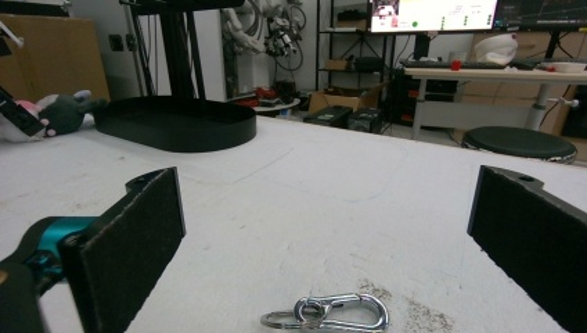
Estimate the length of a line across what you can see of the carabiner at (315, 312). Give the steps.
Physical size ~ 6.1 cm
Endpoints: (269, 312), (388, 312)
Size in the image = 388 - 269 = 119 px
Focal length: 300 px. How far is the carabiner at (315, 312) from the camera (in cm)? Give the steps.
Depth = focal length * physical size / size in the image = 300 * 6.1 / 119 = 15.4 cm
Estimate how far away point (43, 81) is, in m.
1.624
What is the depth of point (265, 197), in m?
0.274
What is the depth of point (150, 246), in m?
0.076
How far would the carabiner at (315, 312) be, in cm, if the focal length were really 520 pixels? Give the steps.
Depth = focal length * physical size / size in the image = 520 * 6.1 / 119 = 26.7 cm
